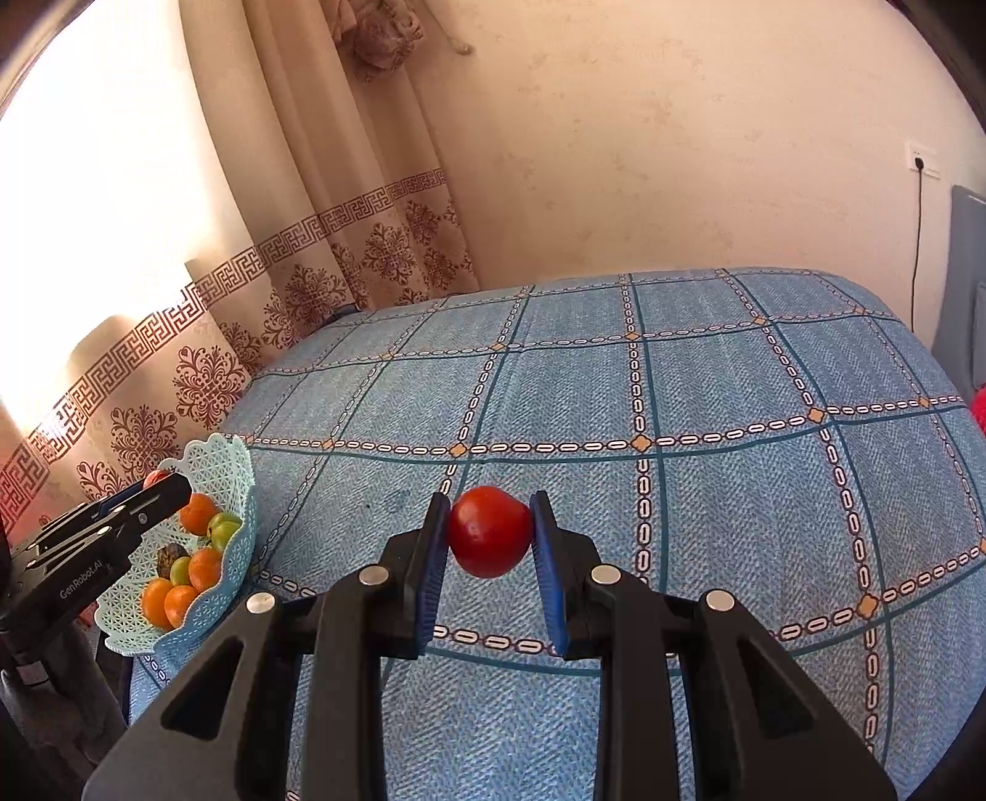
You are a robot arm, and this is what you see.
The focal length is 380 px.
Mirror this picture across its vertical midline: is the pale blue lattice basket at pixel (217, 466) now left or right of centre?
Right.
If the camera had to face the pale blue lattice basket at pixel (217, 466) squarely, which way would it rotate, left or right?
Left.
